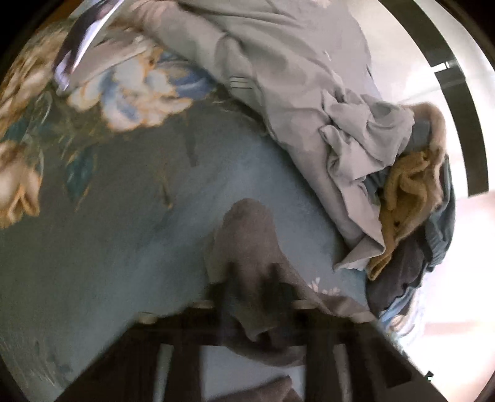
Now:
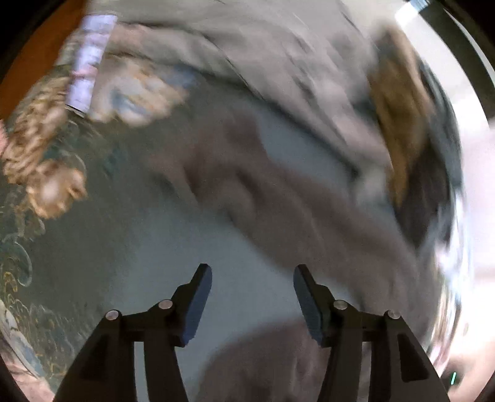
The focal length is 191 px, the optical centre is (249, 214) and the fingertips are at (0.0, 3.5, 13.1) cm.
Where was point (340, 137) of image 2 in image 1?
[344, 210]
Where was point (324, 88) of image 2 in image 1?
[349, 154]
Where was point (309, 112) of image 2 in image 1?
[322, 173]
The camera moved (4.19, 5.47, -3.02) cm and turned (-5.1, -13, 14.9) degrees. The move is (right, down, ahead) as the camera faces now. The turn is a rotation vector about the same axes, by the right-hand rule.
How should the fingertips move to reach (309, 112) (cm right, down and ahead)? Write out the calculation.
Match in image 1: (322, 173)
Lens distortion: too large to triangulate
Depth by eye: about 22.0 cm
Right of the camera: about 8.0 cm
Down from the camera: about -13.7 cm
Offset = (right, down, depth) - fingertips = (8.0, -13.7, 22.0) - (0.0, 3.5, 13.1) = (8.0, -17.2, 8.9) cm
If I closed now, would that point be between the fingertips? no
